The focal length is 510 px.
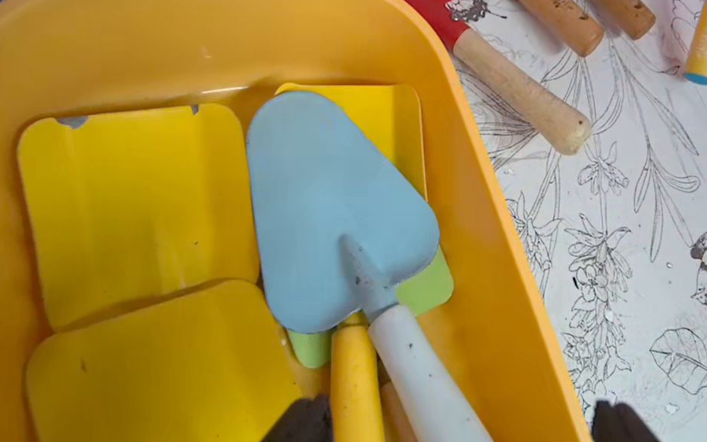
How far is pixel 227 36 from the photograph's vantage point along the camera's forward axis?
21.3 cm

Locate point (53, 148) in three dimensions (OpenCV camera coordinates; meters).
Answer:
(-0.099, -0.025, 0.200)

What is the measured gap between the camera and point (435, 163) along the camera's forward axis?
220 millimetres

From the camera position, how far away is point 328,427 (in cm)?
10.8

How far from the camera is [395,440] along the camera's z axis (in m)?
0.208

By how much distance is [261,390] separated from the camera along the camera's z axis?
0.651ft

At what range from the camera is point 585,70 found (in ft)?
1.012

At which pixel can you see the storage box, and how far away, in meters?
[117, 8], 0.189 meters

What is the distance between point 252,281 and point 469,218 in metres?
0.087

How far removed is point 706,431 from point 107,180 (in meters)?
0.304

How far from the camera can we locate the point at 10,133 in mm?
193

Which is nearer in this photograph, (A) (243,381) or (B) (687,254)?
(A) (243,381)

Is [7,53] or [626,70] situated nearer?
[7,53]

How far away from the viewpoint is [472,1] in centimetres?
30.0

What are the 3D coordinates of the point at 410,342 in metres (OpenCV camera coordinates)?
(0.023, 0.041, 0.196)

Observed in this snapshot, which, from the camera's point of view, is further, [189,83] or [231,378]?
[189,83]

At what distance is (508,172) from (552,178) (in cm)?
2.9

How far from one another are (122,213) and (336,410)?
100 millimetres
